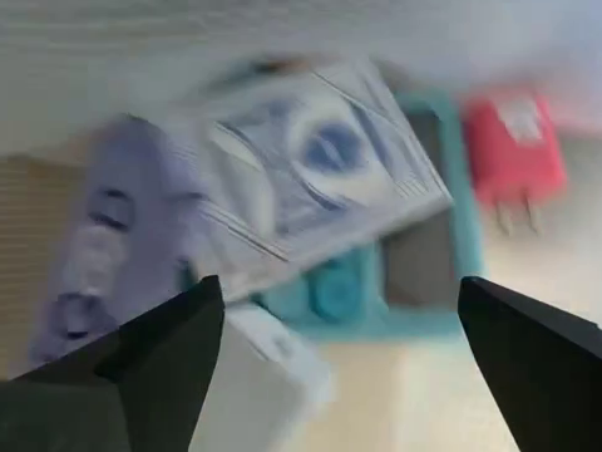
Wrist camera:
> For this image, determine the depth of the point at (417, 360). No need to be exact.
22 centimetres
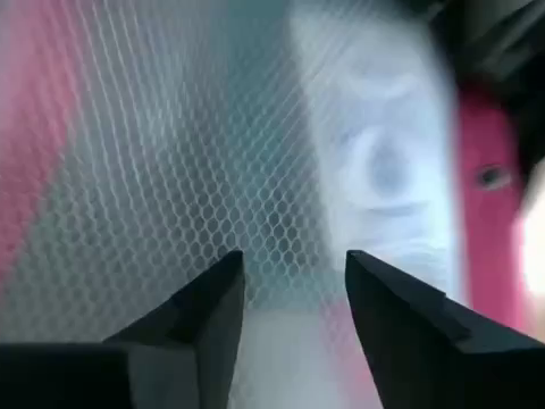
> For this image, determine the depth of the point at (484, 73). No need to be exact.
17 centimetres
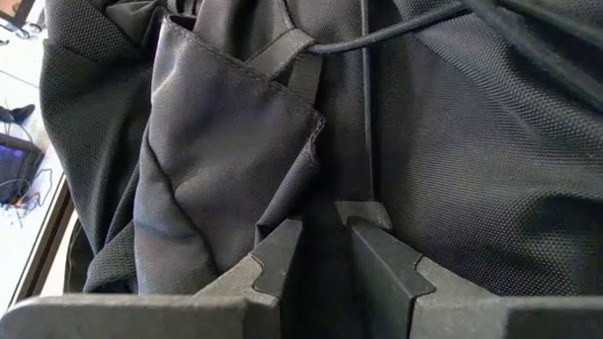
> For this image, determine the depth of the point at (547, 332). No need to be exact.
4 centimetres
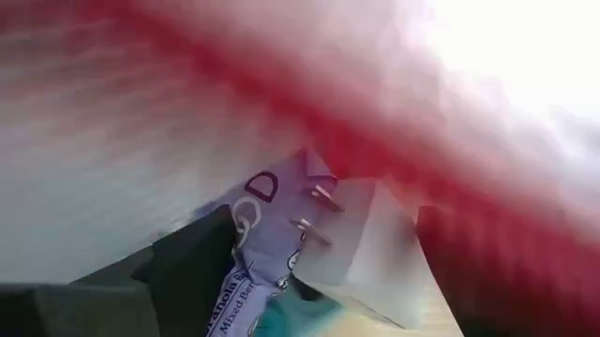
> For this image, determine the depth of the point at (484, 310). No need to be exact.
7 centimetres
